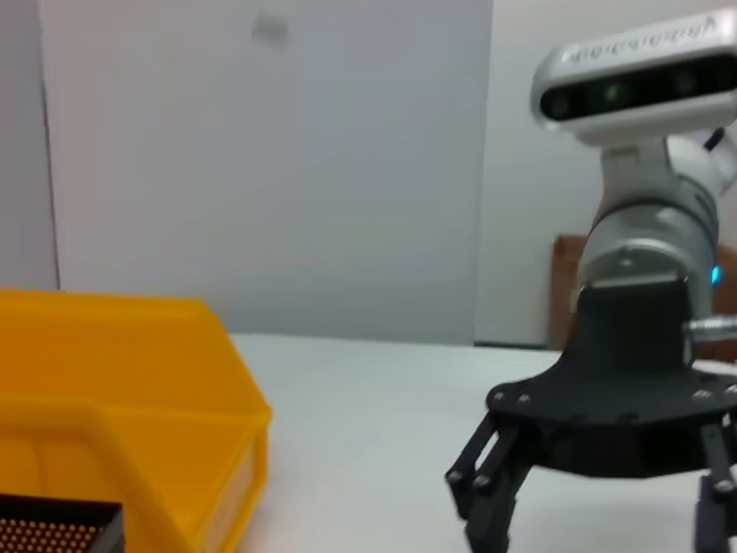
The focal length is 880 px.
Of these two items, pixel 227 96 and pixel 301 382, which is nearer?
pixel 301 382

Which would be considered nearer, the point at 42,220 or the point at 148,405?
the point at 148,405

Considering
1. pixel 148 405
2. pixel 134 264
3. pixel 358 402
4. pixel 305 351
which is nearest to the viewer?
pixel 148 405

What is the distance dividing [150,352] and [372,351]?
310mm

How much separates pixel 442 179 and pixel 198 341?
444 millimetres

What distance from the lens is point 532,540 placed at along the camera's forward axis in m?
0.463

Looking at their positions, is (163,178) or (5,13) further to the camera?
(163,178)

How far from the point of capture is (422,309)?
87.5 centimetres

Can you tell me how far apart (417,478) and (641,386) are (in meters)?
0.212

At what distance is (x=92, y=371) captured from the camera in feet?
1.500

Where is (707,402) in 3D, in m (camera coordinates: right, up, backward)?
(0.120, -0.045, -0.321)

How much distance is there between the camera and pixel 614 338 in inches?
14.39

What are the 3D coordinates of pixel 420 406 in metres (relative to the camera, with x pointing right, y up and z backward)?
(0.037, -0.093, -0.628)

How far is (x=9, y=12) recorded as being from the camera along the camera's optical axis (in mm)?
709

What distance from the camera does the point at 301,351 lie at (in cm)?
73.4

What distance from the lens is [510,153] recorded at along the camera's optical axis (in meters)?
2.669

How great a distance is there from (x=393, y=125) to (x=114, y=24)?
0.858ft

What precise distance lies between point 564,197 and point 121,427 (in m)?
2.397

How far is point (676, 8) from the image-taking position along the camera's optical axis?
2.504 meters

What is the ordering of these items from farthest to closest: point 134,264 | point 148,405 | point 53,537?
point 134,264
point 148,405
point 53,537

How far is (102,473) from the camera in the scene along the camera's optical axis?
0.328m

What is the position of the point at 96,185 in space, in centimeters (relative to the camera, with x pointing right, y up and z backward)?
(-24.7, 8.3, -79.9)

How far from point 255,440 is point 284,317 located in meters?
0.417
